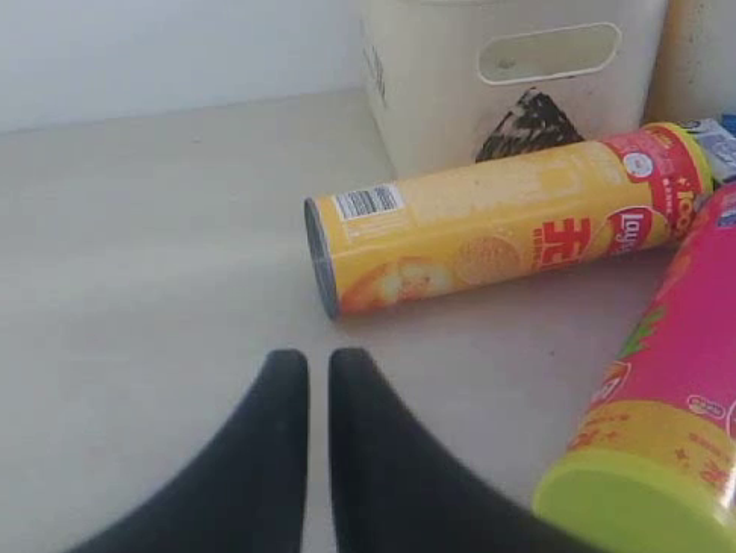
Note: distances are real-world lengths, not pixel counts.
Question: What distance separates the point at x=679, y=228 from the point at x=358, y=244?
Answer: approximately 174 mm

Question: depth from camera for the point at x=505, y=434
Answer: approximately 349 mm

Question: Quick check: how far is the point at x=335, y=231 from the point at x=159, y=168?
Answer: approximately 256 mm

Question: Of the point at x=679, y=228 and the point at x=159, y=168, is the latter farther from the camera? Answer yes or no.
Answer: yes

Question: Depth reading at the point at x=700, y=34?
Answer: approximately 458 mm

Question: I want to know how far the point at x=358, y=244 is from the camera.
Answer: approximately 377 mm

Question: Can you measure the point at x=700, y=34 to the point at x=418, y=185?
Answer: approximately 206 mm

